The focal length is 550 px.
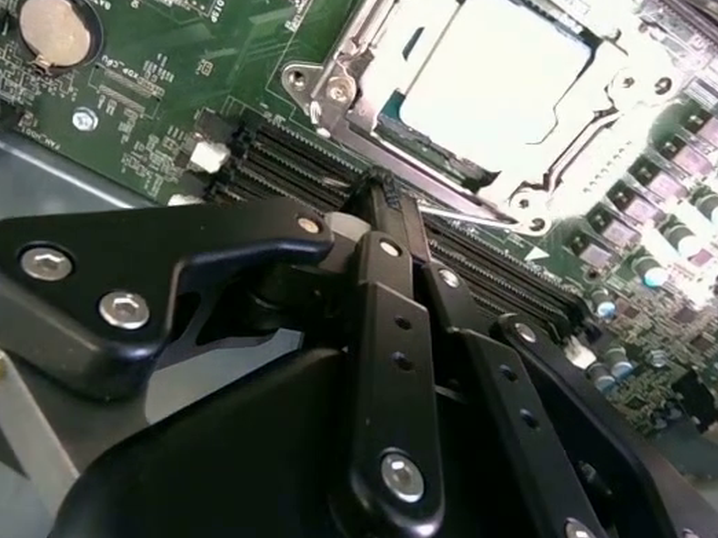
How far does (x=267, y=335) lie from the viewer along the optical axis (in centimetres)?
11.3

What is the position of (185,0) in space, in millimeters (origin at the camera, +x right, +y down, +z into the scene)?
(-50, -77, 151)

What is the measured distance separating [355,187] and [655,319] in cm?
13.3

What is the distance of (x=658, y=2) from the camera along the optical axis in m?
0.150

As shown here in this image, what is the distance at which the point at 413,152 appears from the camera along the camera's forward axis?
0.565 ft

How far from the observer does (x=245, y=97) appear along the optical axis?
166mm

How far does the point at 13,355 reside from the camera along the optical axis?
0.071m

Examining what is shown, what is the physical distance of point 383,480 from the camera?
0.064m

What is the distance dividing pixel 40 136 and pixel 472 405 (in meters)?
0.163

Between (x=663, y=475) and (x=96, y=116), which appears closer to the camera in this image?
(x=663, y=475)

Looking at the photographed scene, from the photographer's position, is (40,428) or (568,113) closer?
(40,428)

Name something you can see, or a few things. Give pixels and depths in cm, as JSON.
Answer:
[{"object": "cpu", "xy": [495, 74], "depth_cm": 15.4}]

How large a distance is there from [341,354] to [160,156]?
118 millimetres

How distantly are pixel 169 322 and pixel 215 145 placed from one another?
0.094m

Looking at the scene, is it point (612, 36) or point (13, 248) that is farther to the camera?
point (612, 36)

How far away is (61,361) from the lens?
6.9 centimetres

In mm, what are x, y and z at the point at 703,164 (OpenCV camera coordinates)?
(108, -33, 171)

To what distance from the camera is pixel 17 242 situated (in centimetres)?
7.4
